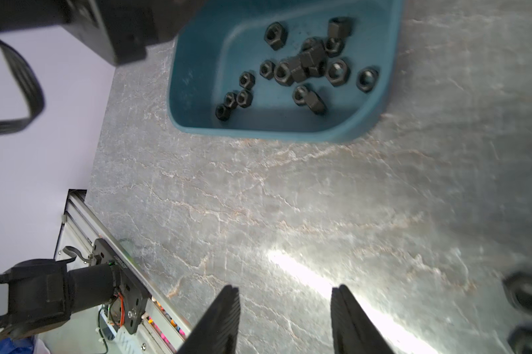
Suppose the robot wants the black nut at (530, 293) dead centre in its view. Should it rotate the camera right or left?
right
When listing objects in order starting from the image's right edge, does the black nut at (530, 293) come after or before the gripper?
before
